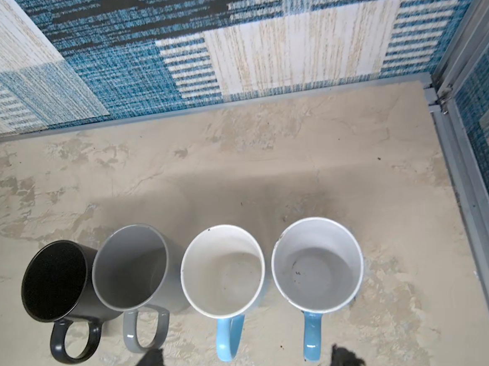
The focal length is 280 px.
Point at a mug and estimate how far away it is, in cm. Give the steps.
Position in the image: (58, 295)
Edges: (46, 245), (91, 356)
Span in the image = sqrt((91 - 46)^2 + (356 - 245)^2) = 120 px
Real span ≈ 13.5 cm
Distance = focal length * real span / span in the image = 280 * 13.5 / 120 = 31.5 cm
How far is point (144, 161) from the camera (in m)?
0.454
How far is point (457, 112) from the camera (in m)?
0.438
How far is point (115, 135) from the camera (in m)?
0.483
